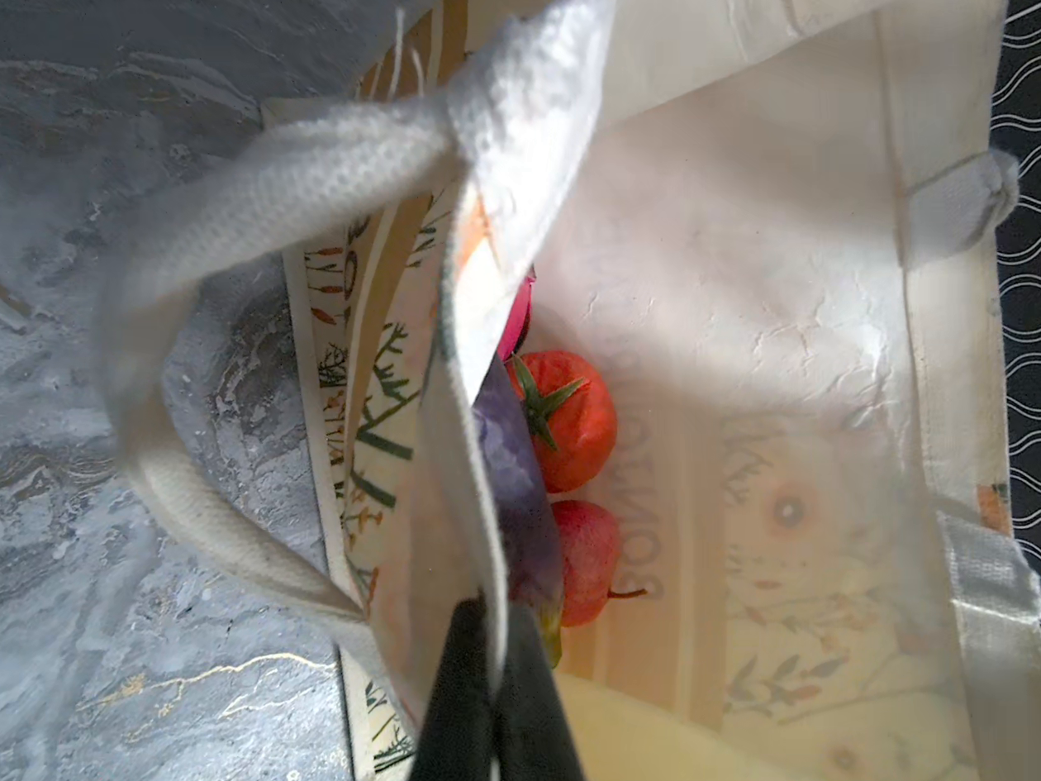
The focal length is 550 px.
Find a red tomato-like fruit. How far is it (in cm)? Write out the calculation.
Position in the image: (562, 391)
Endpoints: (548, 350), (590, 479)
Apparent size = sqrt((590 - 548)^2 + (479 - 350)^2) = 136 px
Real size: about 6.6 cm
Depth = focal length * real size / apparent size = 550 * 6.6 / 136 = 26.7 cm
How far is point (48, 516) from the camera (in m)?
0.24
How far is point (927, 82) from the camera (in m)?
0.17
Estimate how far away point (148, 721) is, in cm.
25.7
